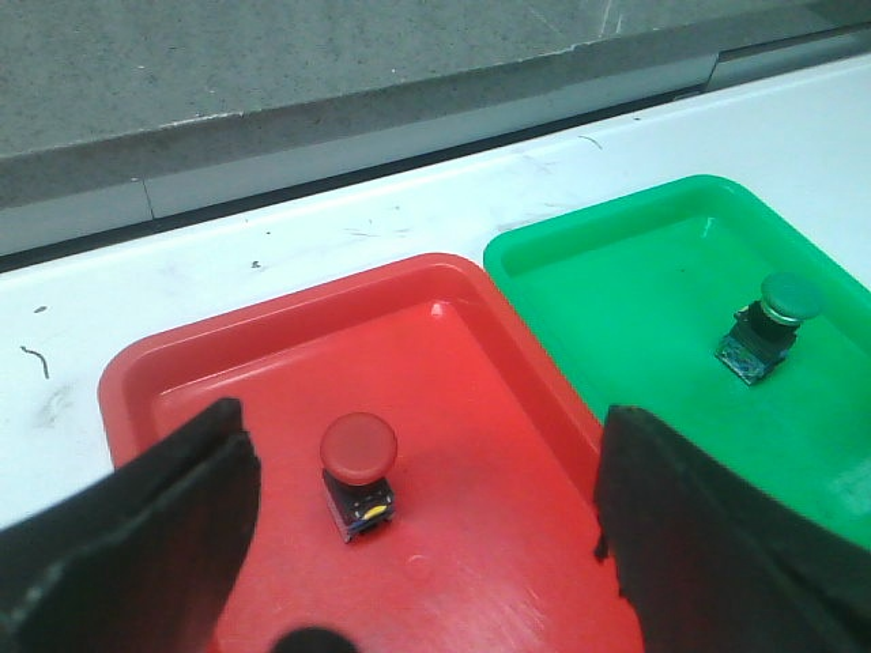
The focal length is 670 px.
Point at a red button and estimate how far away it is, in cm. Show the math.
Pixel: (358, 445)
Edges: (332, 475), (385, 422)
Size in the image = √((385 − 332)² + (475 − 422)²) = 75 px
Real size ≈ 3.6 cm
Depth = focal length × real size ÷ size in the image = 670 × 3.6 ÷ 75 = 32.2 cm
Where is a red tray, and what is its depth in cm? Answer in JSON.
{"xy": [482, 563], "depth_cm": 36.8}
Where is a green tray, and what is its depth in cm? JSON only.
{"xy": [630, 285], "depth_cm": 52.6}
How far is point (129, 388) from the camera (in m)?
0.398
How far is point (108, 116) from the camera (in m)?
0.457
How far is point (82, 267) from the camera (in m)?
0.491
